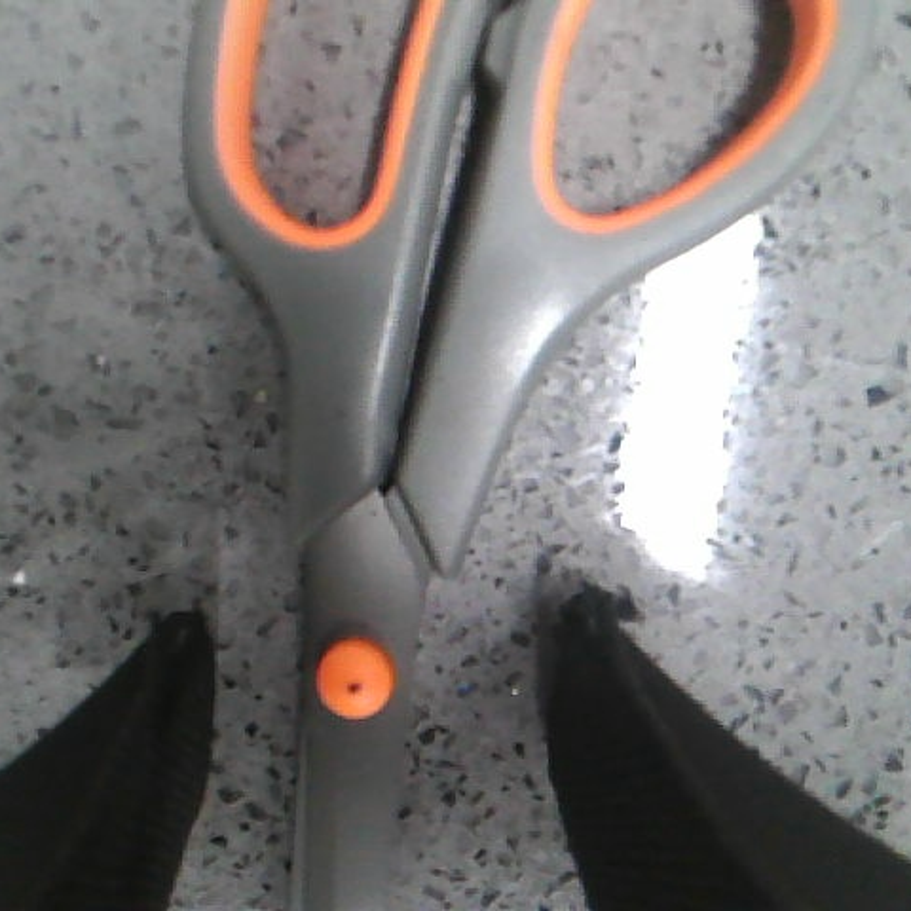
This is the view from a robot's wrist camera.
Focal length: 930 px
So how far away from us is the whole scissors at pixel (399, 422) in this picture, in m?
That's 0.121 metres.
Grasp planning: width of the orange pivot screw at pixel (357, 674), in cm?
Best guess: 1.0 centimetres.
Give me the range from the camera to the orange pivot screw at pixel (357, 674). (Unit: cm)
It's 12.0 centimetres away.
